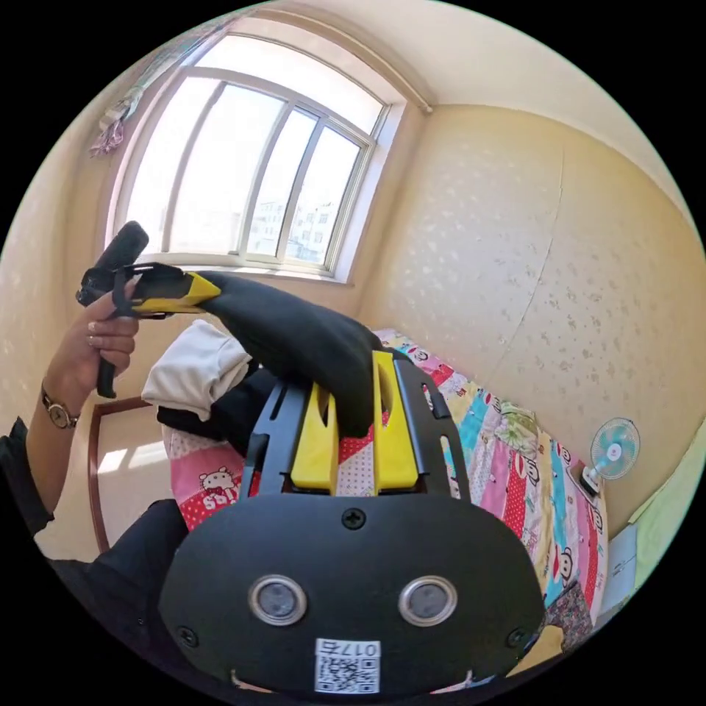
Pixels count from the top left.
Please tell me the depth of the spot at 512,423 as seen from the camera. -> I'd estimate 44.0 inches.
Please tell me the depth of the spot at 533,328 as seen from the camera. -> I'd estimate 48.2 inches.
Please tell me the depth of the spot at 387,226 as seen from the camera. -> I'd estimate 76.5 inches.
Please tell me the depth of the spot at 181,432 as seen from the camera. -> I'd estimate 20.9 inches.
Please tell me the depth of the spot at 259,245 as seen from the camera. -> I'd estimate 58.9 inches.
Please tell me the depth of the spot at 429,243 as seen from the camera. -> I'd estimate 67.0 inches.
